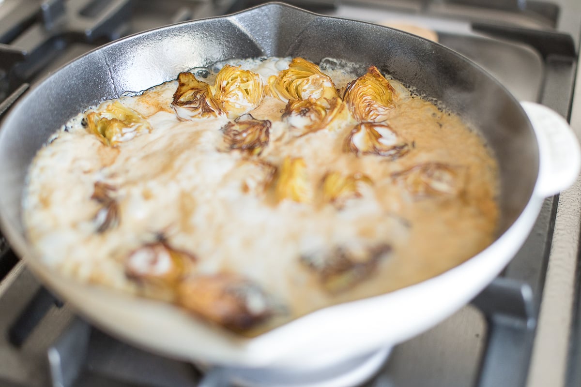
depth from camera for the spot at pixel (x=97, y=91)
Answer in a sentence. Relative to the camera, the spot at pixel (x=97, y=91) sits at a depth of 551 millimeters.
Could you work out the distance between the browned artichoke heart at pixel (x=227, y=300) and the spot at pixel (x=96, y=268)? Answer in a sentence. Between the browned artichoke heart at pixel (x=227, y=300) and the spot at pixel (x=96, y=268), the distance is 78 millimeters.
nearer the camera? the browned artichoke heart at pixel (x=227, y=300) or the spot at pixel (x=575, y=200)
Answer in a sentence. Of the spot at pixel (x=575, y=200) and the browned artichoke heart at pixel (x=227, y=300), the one nearer the lens is the browned artichoke heart at pixel (x=227, y=300).
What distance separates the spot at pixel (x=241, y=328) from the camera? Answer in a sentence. From where the picture was taken, the spot at pixel (x=241, y=328) is about 375 millimeters away.
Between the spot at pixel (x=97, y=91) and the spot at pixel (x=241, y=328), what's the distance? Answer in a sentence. Measured in 3D, the distance from the spot at pixel (x=97, y=91) to the spot at pixel (x=241, y=328) is 244 millimeters.
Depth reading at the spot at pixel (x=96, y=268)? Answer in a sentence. Relative to the camera, the spot at pixel (x=96, y=268) sits at a depth of 417 millimeters.
